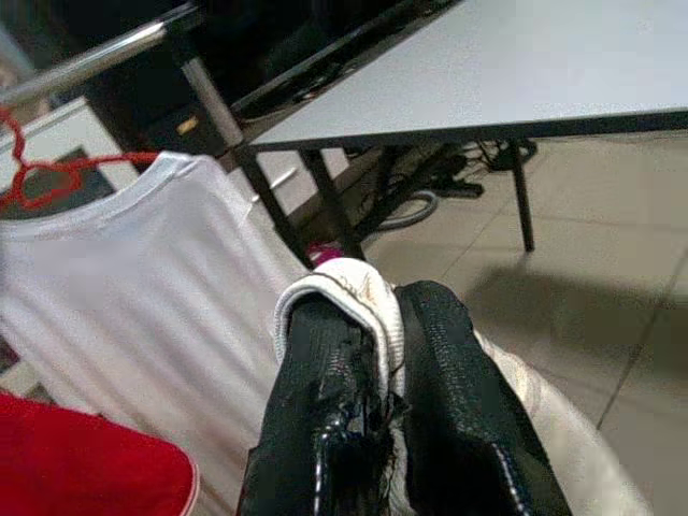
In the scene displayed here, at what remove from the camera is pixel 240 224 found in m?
0.468

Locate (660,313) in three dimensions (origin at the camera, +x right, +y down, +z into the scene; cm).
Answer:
(66.9, 12.6, 91.9)

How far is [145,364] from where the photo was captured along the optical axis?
21.91 inches

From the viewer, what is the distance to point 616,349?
901 millimetres

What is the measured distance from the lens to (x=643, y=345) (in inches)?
34.89

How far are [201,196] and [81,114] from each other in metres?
0.663

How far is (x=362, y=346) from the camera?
69 millimetres

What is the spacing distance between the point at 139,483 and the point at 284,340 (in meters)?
0.427

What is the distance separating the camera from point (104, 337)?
53.6 centimetres

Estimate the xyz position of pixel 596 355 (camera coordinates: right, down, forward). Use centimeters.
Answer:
(52.8, 21.3, 91.0)

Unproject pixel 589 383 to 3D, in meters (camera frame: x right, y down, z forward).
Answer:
(0.495, 0.262, 0.876)

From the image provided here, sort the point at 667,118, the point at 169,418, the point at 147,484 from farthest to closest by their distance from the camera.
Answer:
the point at 169,418
the point at 147,484
the point at 667,118

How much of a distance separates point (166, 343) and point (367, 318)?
534mm

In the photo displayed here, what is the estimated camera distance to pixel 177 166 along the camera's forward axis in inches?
17.29

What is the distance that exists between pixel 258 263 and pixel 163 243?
11.0cm

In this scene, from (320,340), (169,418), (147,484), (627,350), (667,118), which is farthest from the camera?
(627,350)

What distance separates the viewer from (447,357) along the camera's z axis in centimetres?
6.8

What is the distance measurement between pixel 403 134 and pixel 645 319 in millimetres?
772

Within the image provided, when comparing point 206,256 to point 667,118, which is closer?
point 667,118

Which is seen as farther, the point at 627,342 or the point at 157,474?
the point at 627,342

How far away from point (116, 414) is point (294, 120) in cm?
52.7

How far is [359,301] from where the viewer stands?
0.251 ft

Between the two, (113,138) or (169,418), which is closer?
(169,418)
